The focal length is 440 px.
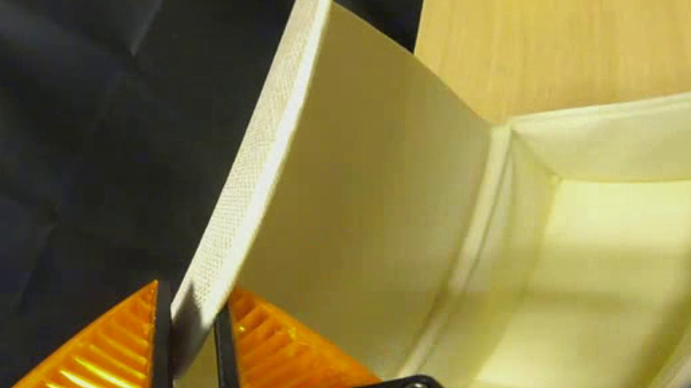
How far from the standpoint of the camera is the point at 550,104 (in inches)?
18.85

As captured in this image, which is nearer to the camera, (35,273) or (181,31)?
(35,273)

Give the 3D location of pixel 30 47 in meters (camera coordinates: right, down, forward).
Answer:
(-0.524, -0.274, 0.564)

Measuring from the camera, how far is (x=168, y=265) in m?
0.789

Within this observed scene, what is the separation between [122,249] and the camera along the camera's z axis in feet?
2.383

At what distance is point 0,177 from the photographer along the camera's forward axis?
1.851 feet

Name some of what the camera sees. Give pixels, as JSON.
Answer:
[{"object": "cream fabric storage box", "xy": [639, 140]}, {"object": "wooden table", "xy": [600, 7]}]

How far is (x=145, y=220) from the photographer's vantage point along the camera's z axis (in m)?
0.748

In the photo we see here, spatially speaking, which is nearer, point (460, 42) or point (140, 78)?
point (460, 42)

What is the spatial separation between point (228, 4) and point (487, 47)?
0.544 m

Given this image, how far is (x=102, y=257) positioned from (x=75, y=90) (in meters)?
0.353

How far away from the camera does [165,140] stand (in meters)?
0.752

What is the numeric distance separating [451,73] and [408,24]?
57.4cm

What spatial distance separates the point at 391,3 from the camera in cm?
104.2

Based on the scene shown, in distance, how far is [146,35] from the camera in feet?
2.295

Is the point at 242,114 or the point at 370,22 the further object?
the point at 370,22

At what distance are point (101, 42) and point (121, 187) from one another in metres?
0.309

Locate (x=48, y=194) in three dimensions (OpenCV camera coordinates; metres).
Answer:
(-0.490, 0.020, 0.624)
